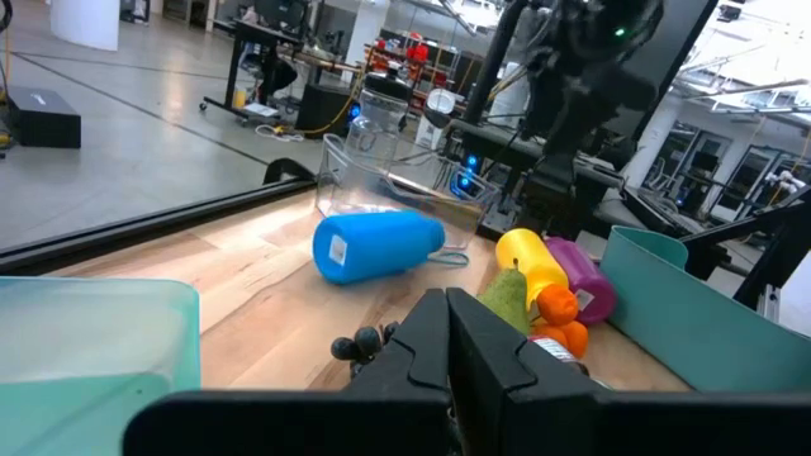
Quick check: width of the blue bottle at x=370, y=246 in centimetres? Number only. 7.1
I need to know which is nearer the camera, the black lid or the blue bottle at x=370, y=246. blue bottle
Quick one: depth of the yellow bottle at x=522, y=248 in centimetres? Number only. 54.8
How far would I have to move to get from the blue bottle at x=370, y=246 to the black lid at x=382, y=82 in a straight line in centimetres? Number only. 26.2
